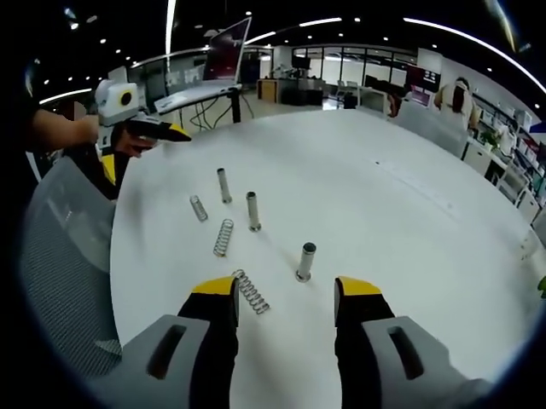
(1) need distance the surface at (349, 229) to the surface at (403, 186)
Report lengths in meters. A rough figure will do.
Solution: approx 0.21 meters
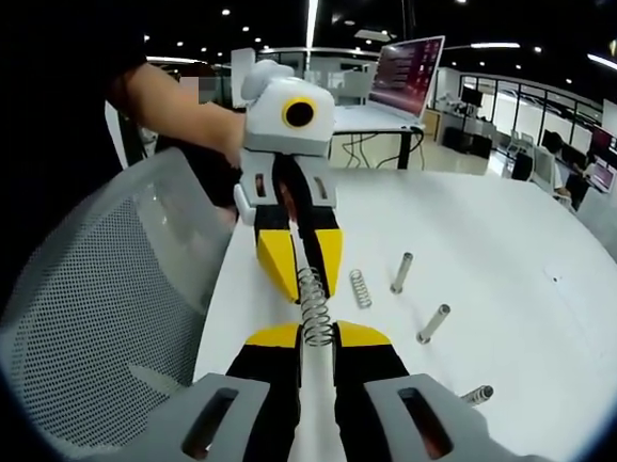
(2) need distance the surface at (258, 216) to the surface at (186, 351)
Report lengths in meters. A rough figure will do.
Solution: approx 0.19 meters
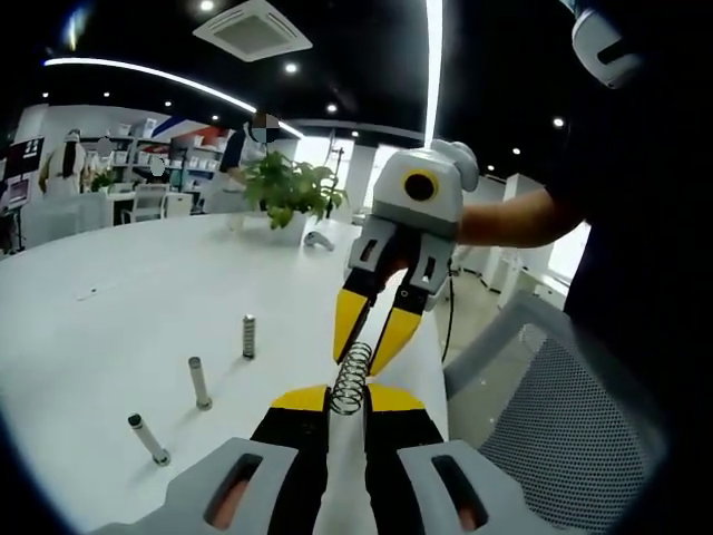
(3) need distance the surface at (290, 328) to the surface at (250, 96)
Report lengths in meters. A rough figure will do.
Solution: approx 5.21 meters
